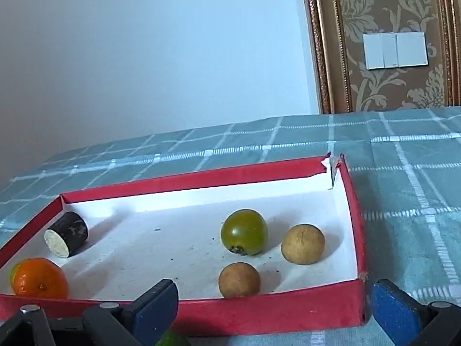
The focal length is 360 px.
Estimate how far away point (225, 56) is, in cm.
86.7
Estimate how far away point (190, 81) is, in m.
0.883
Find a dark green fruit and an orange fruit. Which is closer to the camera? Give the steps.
Dark green fruit: pixel (245, 231), depth ≈ 26.2 cm
Orange fruit: pixel (38, 277), depth ≈ 21.3 cm
Compare the depths: 21.3 < 26.2
Answer: orange fruit
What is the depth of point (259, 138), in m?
0.569
